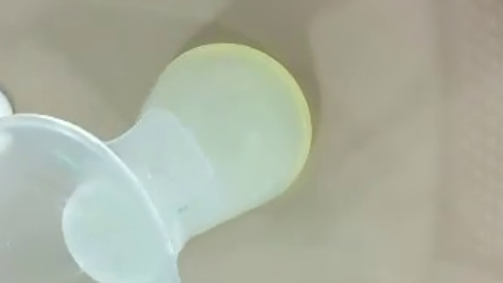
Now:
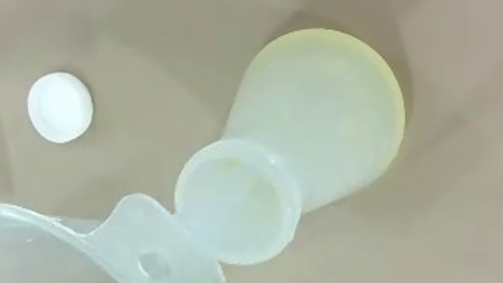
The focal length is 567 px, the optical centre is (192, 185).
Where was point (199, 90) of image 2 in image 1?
[113, 102]
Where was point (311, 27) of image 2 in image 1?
[219, 40]
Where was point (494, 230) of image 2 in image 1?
[407, 240]
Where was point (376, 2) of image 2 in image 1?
[284, 14]
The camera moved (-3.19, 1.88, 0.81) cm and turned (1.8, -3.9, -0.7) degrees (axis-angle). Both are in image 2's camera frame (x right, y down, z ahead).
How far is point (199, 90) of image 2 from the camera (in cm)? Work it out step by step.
Same point in image 1: (113, 102)
Lens distortion: small
Corrected for the turn = (113, 102) rotated by (-1.8, 3.9, 0.7) degrees = (153, 120)
Parallax in x = 153 - 199 = -46 px
Pixels from centre = 153 - 192 = -39 px
Depth = (focal length * move right - pixels from centre * move ahead) / parallax = (567 * (-3.19) - (-39) * 0.81) / (-46) = (-1808.73 - (-31.59)) / (-46) = -1777.14 / (-46) = 38.6 cm
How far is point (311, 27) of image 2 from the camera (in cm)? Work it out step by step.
Same point in image 1: (219, 40)
Lens distortion: too large to triangulate
Estimated depth ~ 33.6 cm
